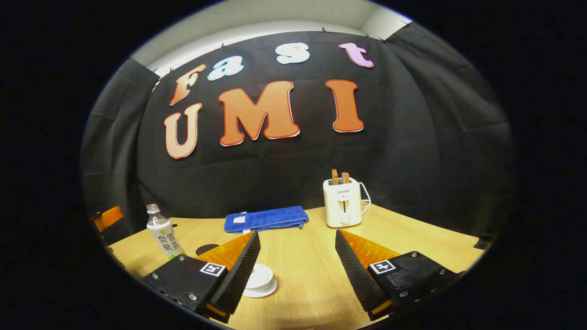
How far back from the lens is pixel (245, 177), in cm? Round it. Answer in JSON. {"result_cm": 68}
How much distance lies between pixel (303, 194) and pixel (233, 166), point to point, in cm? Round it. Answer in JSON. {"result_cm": 38}
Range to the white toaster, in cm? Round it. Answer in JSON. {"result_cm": 45}
